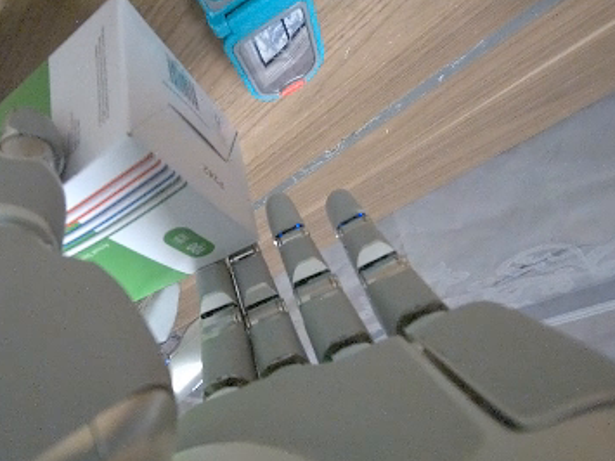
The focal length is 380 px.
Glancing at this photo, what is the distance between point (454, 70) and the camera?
368 mm

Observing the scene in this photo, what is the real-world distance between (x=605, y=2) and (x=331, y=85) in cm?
22.9

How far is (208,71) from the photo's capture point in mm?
251

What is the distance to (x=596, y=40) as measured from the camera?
0.42 meters

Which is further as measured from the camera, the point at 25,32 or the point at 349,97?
the point at 349,97

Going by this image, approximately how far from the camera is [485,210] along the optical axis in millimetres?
582

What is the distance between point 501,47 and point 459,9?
82 millimetres

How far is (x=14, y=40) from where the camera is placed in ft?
0.59

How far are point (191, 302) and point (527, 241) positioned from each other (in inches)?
19.87

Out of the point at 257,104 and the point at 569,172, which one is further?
the point at 569,172

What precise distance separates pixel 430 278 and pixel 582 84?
0.840ft

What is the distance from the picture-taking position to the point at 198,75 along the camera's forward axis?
250 millimetres

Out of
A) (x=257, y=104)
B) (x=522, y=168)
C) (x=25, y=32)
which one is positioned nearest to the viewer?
(x=25, y=32)

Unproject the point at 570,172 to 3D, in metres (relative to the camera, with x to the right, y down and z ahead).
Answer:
(0.309, -0.060, 0.549)

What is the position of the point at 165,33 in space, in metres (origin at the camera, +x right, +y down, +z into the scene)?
(-0.081, -0.101, 0.216)

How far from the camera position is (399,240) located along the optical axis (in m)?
0.63

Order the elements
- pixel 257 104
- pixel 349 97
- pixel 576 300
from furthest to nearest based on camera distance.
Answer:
pixel 576 300
pixel 349 97
pixel 257 104

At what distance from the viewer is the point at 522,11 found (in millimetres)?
337

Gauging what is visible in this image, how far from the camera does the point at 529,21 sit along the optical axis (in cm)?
35.3

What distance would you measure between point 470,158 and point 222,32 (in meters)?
0.44

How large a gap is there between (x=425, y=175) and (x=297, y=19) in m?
0.38

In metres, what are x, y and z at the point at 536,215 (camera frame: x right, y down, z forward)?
(0.277, -0.013, 0.554)

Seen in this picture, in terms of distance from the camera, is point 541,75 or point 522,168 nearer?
point 541,75
